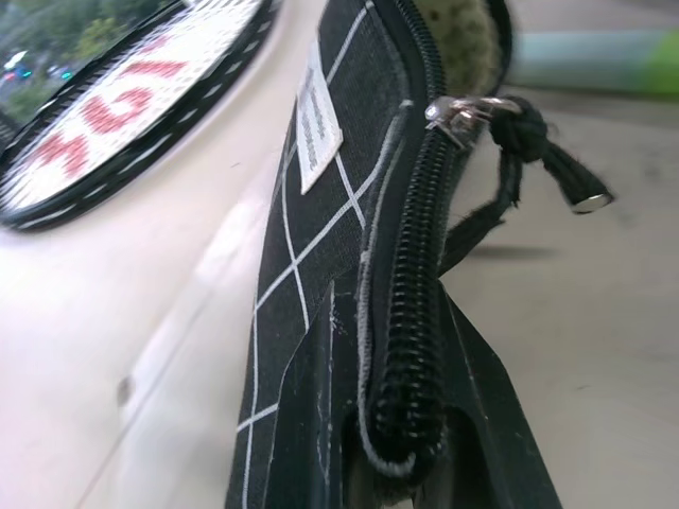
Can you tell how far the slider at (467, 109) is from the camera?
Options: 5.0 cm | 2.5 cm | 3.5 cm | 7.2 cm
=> 7.2 cm
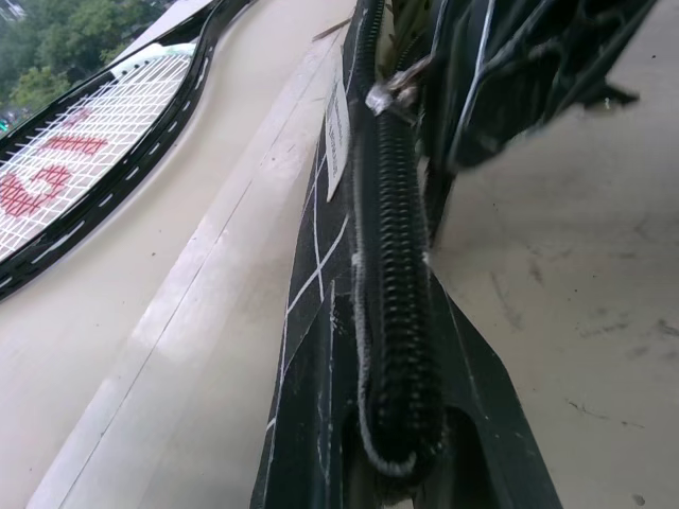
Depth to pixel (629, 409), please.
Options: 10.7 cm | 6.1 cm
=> 10.7 cm
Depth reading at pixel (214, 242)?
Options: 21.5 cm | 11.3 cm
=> 21.5 cm
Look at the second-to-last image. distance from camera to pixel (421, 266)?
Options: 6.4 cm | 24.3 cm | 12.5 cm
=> 6.4 cm
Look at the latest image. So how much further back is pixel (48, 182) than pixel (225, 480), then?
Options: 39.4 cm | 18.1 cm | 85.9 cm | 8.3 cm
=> 18.1 cm
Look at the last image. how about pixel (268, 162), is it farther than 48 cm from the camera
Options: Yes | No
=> No
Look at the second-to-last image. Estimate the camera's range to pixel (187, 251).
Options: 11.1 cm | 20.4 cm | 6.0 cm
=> 20.4 cm
